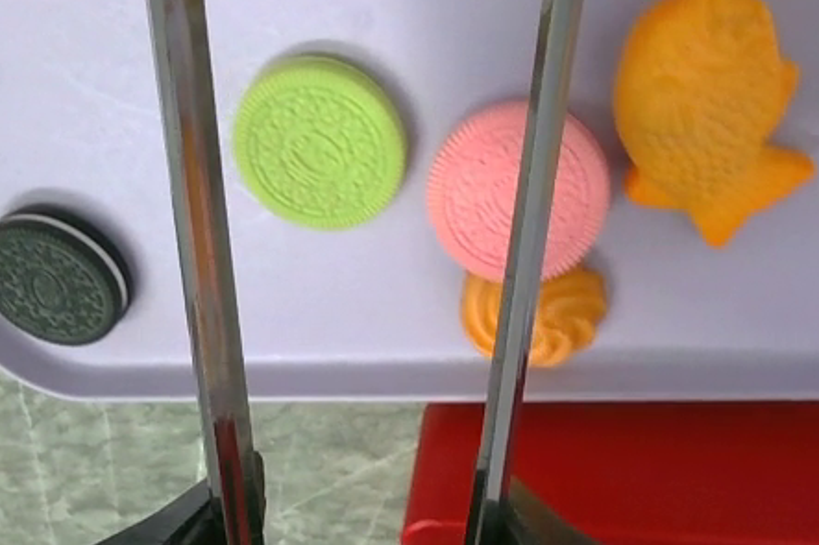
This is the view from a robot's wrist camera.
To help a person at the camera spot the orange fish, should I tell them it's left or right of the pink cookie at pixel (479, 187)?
Right.
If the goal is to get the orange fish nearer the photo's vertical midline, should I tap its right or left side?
Right.
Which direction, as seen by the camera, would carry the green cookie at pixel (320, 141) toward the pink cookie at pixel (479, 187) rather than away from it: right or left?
Right.
